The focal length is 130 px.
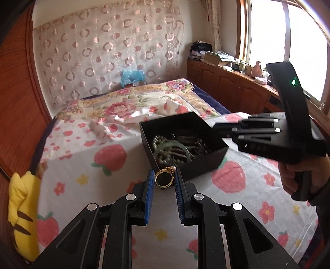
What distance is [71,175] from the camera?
20.7 cm

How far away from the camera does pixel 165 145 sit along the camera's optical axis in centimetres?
24.3

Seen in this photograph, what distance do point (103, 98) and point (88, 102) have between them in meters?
0.157

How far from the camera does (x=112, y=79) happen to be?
1.692 m

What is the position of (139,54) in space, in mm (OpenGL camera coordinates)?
(-374, 1209, -1621)

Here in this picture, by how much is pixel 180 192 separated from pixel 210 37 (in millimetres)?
2325

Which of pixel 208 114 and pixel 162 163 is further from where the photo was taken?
pixel 208 114

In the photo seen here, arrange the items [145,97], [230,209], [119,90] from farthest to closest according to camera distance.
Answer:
[119,90] → [145,97] → [230,209]

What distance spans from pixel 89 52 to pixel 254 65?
2151 millimetres

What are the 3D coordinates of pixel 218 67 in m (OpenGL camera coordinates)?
(0.689, 0.877, -1.399)

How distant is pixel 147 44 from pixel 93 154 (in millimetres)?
1899

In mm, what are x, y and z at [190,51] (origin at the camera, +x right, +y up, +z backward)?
(435, 1437, -1835)

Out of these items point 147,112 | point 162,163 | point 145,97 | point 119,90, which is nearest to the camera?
point 162,163

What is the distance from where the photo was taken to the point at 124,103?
1.040 m

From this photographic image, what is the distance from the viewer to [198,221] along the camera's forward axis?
6.1 centimetres

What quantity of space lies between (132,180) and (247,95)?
1430mm

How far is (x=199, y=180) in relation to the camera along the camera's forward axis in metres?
0.210

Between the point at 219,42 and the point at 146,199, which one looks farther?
the point at 219,42

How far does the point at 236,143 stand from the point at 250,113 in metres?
1.369

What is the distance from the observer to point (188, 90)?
4.002ft

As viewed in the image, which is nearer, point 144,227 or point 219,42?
point 144,227

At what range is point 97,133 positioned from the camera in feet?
2.328

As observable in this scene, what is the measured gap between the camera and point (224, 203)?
173mm
